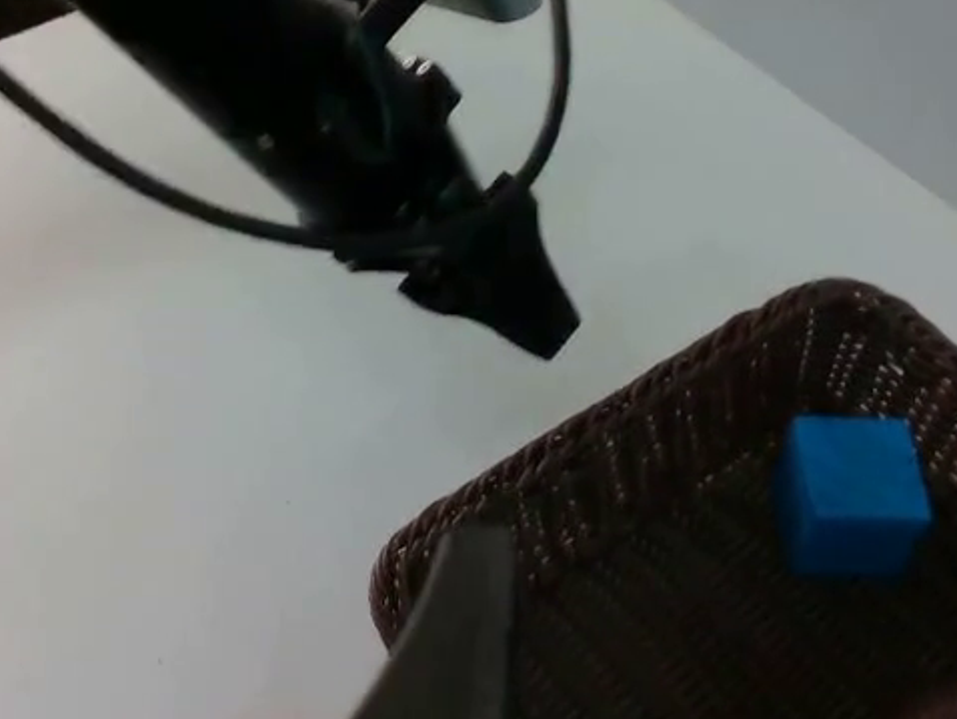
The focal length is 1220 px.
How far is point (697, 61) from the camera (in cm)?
80.2
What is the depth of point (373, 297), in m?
0.665
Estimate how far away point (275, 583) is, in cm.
55.5
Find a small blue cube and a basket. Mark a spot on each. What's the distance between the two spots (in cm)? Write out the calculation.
Small blue cube: at (851, 499), depth ≈ 51.2 cm
Basket: at (665, 609), depth ≈ 53.9 cm
Gap in the image plane ≈ 9.1 cm
Depth gap = 53.9 - 51.2 = 2.7 cm
Straight-line distance = √(gap in the image plane² + depth gap²) = √(9.1² + 2.7²) = 9.5 cm
